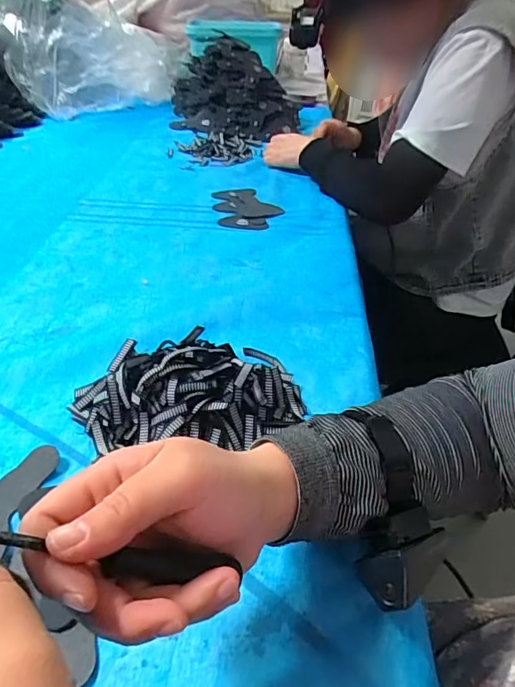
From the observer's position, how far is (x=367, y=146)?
1.077 metres

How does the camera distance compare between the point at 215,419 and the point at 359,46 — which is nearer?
the point at 215,419

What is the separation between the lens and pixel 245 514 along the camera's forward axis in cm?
22.4

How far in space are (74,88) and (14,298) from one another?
0.889 meters

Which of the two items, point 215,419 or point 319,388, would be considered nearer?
point 215,419

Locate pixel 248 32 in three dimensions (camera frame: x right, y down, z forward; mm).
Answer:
(-27, -918, 1410)

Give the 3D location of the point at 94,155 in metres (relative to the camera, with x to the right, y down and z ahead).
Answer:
(-0.336, -0.385, 0.981)

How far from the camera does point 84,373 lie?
45.2cm

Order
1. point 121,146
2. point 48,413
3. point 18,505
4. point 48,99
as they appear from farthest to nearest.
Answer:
point 48,99, point 121,146, point 48,413, point 18,505

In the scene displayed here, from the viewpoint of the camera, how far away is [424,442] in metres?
0.312

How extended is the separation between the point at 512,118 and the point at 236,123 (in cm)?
59.0

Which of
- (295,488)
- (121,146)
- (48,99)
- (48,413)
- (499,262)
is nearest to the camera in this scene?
(295,488)

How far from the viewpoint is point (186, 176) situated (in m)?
0.886

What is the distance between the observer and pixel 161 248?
0.660 metres

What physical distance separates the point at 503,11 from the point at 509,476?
2.372 feet

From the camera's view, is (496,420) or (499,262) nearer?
(496,420)

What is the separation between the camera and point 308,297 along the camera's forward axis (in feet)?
1.818

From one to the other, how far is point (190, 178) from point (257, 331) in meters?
0.482

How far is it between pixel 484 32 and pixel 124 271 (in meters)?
0.610

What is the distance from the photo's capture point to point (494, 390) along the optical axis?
0.353 meters

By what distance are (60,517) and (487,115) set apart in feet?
2.545

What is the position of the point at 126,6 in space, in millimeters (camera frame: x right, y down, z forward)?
(-406, -1047, 1482)

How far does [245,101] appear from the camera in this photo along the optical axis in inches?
42.89
